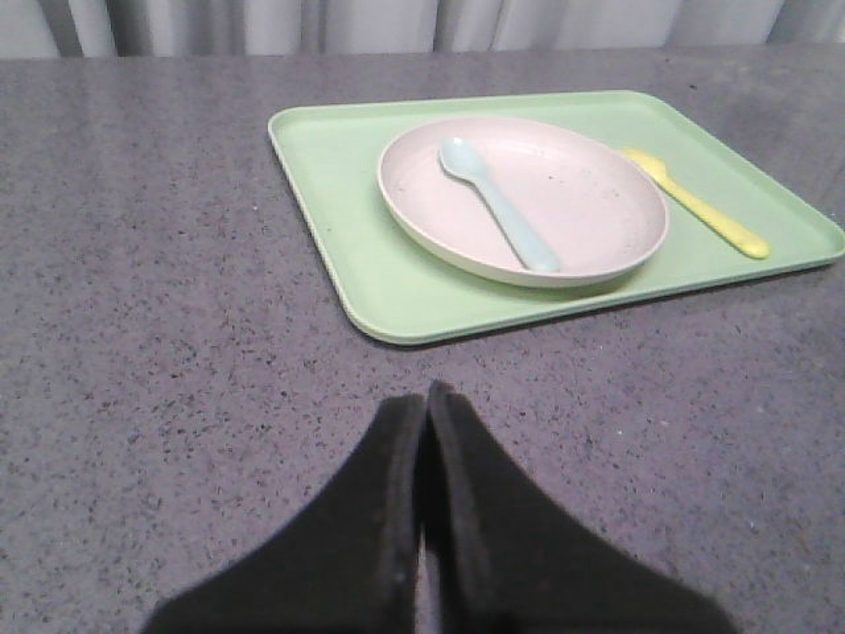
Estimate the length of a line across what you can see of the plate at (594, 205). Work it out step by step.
Real size ~ 19.1 cm
Opposite edges: (379, 165), (663, 239)
Apparent size = sqrt((663 - 379)**2 + (239 - 165)**2) = 293 px
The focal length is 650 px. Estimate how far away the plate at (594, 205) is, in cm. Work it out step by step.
Distance from the camera = focal length * real size / apparent size = 650 * 19.1 / 293 = 42.4 cm
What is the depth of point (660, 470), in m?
0.309
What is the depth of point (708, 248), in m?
0.454
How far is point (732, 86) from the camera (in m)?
0.700
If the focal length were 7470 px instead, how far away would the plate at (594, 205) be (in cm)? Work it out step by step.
Distance from the camera = focal length * real size / apparent size = 7470 * 19.1 / 293 = 487.0 cm
